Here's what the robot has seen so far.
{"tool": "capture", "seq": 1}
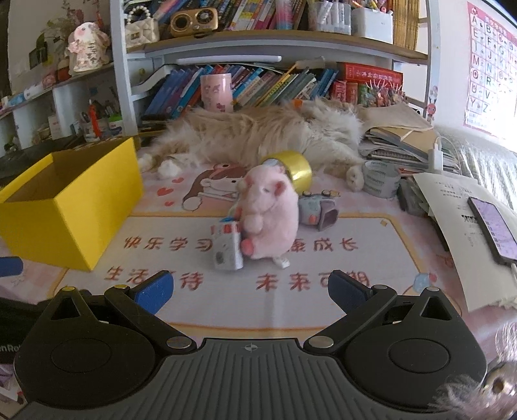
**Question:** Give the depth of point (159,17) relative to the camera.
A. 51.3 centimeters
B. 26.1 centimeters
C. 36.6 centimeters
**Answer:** A.

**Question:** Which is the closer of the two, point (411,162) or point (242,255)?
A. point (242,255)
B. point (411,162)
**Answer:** A.

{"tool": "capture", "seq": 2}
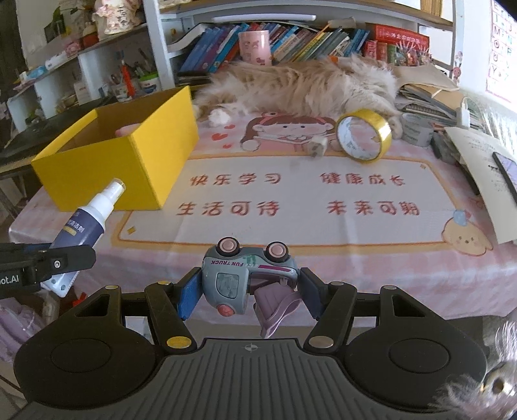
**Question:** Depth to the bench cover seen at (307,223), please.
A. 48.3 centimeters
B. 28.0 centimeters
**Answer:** B.

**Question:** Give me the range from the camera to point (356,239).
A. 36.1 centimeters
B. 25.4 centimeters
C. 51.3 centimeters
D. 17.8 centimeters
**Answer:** B.

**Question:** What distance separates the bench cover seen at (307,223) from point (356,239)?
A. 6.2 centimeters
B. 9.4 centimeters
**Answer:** A.

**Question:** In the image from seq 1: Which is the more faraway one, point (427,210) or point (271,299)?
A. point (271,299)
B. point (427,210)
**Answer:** B.

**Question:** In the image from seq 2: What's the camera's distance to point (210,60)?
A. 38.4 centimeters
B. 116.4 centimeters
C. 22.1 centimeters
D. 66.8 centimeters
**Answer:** D.

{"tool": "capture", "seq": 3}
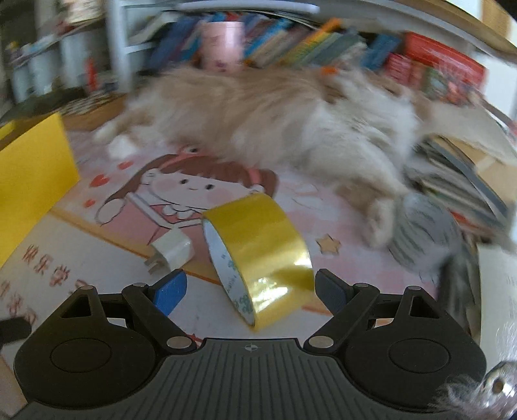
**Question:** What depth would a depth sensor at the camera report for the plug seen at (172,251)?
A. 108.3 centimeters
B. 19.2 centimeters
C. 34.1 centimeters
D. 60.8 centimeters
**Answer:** B.

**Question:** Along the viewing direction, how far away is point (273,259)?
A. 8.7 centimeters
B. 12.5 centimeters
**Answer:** B.

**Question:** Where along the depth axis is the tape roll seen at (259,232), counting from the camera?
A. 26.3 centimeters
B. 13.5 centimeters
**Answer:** B.

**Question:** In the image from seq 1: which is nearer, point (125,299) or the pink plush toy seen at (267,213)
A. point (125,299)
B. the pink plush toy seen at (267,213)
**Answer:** A.

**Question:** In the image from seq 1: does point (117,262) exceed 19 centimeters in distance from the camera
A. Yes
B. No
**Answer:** A.

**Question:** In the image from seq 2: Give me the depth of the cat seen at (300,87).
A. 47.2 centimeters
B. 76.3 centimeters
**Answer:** A.

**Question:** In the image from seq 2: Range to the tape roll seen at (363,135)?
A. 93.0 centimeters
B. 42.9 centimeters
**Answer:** B.

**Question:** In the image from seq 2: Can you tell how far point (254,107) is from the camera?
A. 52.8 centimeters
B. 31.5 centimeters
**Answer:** A.

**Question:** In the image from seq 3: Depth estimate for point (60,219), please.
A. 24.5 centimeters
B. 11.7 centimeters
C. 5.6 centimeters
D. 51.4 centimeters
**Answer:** A.

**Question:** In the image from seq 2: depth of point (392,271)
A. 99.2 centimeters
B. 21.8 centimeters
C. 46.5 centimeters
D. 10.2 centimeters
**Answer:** B.

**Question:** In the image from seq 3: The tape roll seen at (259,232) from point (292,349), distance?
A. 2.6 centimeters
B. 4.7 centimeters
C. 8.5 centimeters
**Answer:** C.

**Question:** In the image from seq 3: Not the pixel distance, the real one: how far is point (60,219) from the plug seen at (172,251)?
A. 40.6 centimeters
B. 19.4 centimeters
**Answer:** B.

